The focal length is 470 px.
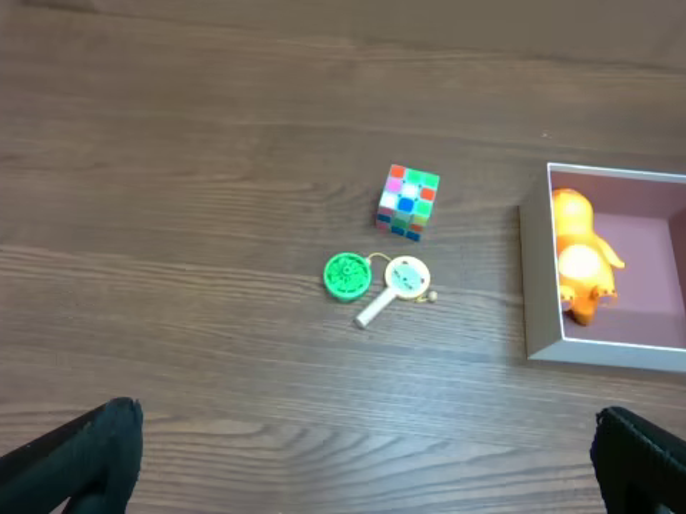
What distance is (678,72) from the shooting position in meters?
0.65

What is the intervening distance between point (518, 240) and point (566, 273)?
0.10 m

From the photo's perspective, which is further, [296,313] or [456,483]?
[296,313]

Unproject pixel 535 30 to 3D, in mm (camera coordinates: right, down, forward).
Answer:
(290, -341, 679)

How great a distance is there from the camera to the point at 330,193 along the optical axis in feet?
1.87

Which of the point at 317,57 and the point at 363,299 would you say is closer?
the point at 363,299

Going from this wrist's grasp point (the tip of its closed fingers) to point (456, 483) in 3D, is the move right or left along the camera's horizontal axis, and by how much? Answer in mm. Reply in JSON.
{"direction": "right", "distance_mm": 106}

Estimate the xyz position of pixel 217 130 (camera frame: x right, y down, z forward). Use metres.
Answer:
(-0.160, -0.163, 0.609)

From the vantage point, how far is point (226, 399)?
18.75 inches

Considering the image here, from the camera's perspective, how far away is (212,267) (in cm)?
53.3

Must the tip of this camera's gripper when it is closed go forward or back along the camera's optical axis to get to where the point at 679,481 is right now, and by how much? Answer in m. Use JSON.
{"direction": "back", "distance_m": 0.029}

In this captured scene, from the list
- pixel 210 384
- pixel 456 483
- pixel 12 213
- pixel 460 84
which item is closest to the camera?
pixel 456 483

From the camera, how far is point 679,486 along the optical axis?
66 mm

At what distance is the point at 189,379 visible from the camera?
485 millimetres

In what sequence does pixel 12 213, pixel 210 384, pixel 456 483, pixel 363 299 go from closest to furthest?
pixel 456 483, pixel 210 384, pixel 363 299, pixel 12 213

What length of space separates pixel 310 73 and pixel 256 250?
0.28 metres

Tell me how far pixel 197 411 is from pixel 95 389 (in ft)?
0.36

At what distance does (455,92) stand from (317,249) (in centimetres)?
30.0

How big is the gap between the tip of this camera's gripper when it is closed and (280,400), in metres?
0.40

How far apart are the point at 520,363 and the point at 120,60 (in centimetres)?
65.2

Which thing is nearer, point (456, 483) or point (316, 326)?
point (456, 483)

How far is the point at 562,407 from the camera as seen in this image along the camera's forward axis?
0.47 m

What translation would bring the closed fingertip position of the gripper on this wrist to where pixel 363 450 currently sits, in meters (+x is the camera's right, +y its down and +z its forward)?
(0.016, 0.157, 0.360)

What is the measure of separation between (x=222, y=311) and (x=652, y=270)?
499 millimetres

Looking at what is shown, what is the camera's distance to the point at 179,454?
45.7cm

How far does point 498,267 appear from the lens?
530 mm

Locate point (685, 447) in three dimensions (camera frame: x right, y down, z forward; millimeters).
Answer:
(55, 30, 70)
